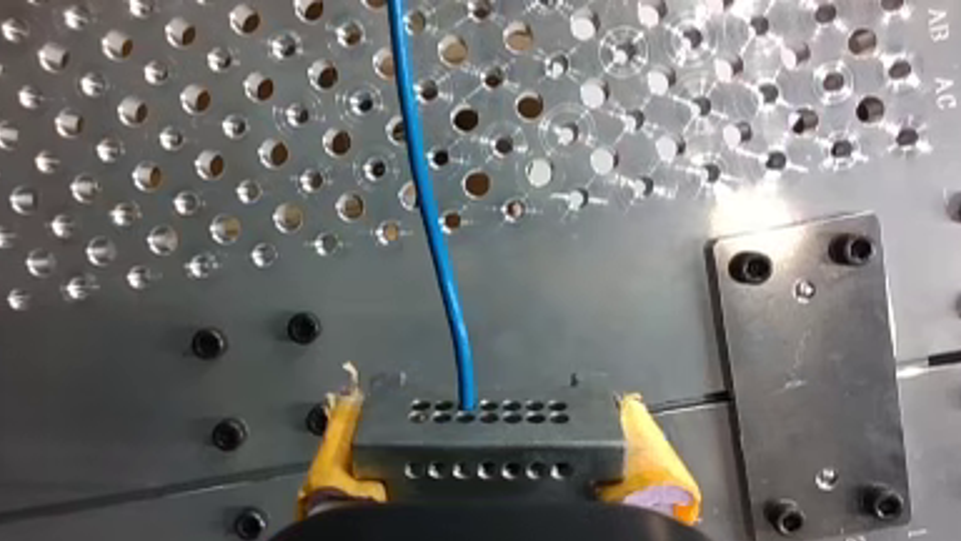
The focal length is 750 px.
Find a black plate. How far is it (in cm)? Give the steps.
Location: (812, 376)
Edges: (790, 223), (833, 535)
Apparent size = √((833 − 790)² + (535 − 223)²) = 315 px
True size ≈ 10.0 cm
Distance from the camera = focal length × true size / apparent size = 750 × 10.0 / 315 = 23.8 cm
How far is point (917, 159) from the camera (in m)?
0.229
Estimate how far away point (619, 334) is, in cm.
23.8
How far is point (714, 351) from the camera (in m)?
0.239
